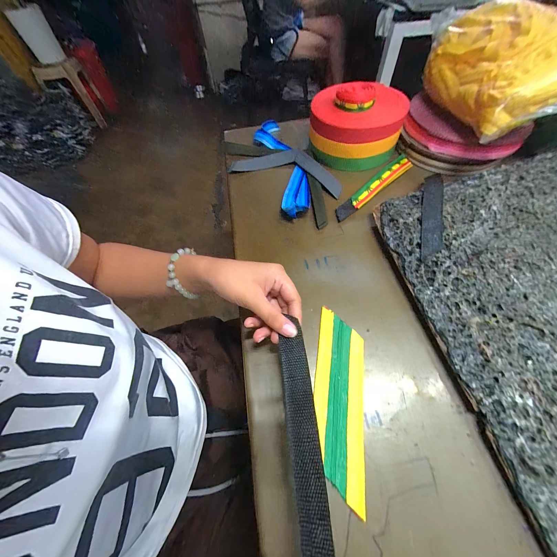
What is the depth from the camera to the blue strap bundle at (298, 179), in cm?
46.1
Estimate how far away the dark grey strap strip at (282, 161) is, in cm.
46.2
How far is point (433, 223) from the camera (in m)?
0.34
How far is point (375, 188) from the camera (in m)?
0.41
